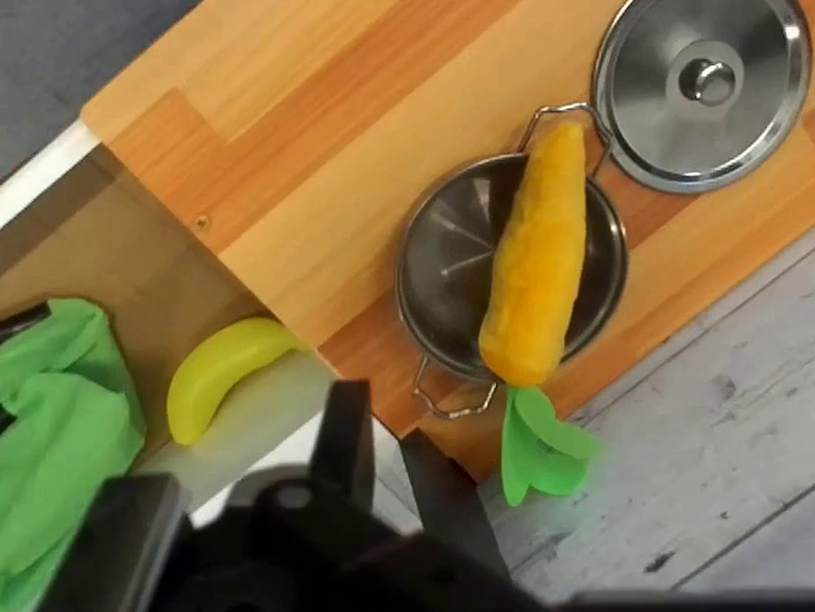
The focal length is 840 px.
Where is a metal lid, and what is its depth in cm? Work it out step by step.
Position in the image: (704, 53)
Edges: (600, 113), (809, 34)
Apparent span = √((809 − 600)² + (113 − 34)²) = 223 px
Real span ≈ 9.1 cm
Distance = focal length × real span ÷ apparent span = 840 × 9.1 ÷ 223 = 34.3 cm
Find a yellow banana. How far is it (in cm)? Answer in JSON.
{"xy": [255, 340], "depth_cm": 44.8}
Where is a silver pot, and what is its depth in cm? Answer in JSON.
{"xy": [458, 219], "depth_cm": 35.3}
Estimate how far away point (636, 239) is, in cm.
37.8
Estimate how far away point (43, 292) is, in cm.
42.1
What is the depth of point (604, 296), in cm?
35.4
